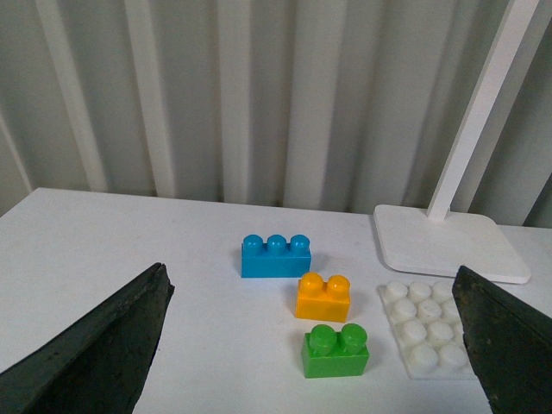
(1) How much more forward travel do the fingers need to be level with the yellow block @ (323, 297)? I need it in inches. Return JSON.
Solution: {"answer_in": 9.2}
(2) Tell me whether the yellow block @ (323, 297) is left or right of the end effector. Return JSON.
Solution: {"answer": "right"}
